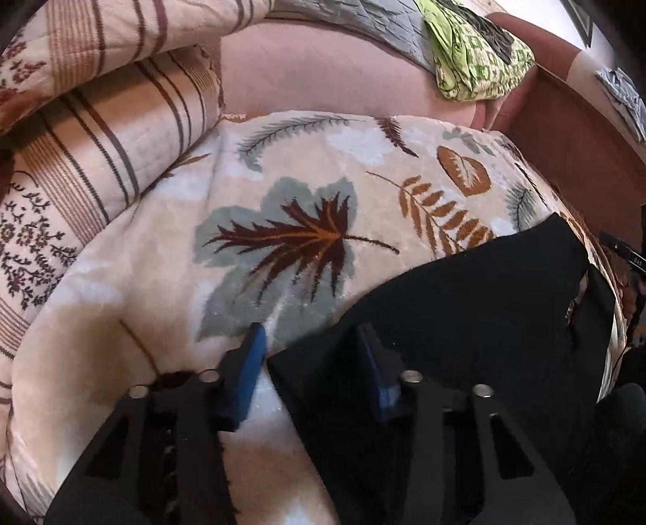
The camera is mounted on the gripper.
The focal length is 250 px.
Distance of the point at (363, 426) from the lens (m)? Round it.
0.10
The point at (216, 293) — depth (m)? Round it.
0.14
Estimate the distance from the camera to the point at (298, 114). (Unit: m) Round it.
0.34
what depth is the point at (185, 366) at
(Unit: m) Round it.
0.11
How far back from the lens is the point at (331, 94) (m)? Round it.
0.38
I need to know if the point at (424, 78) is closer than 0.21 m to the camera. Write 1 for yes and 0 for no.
0
